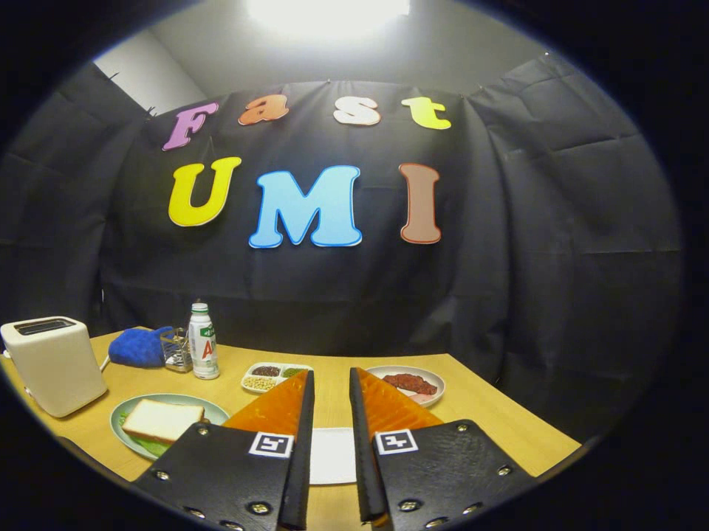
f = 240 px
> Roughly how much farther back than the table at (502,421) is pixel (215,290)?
~41.6 centimetres.
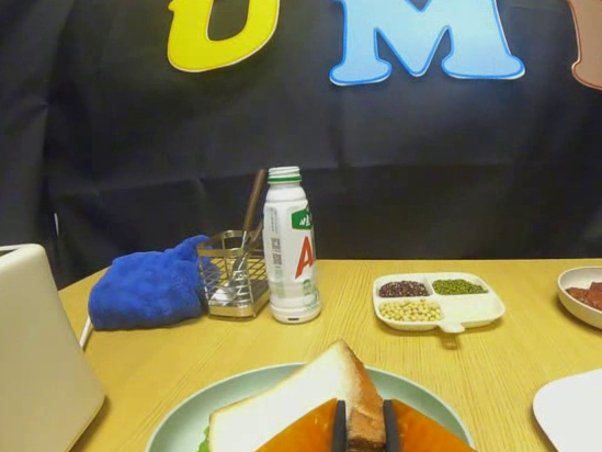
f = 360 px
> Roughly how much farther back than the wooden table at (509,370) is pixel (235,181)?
~46.1 centimetres.
